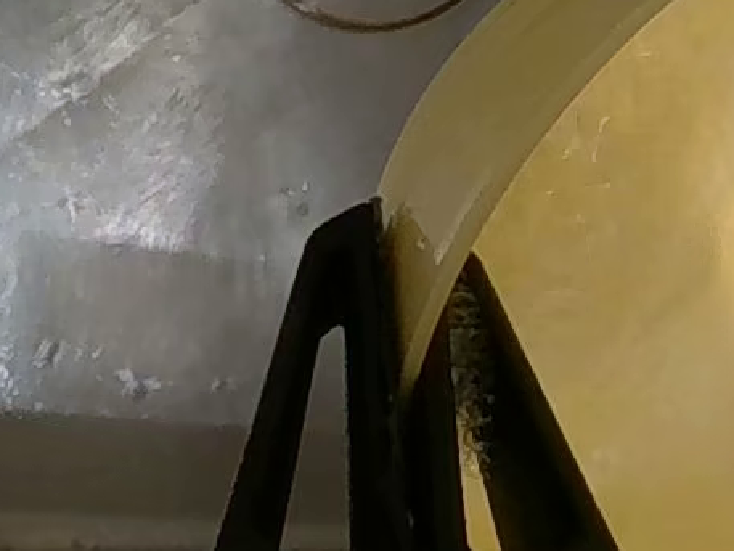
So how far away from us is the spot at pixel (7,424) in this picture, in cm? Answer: 36.8 cm.
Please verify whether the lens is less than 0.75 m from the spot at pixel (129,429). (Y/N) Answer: Y.
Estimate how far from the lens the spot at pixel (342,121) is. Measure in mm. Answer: 385 mm.
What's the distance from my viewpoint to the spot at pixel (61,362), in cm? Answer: 37.0 cm.
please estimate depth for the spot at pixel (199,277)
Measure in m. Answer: 0.381 m.
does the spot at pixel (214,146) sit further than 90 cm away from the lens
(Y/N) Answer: N.
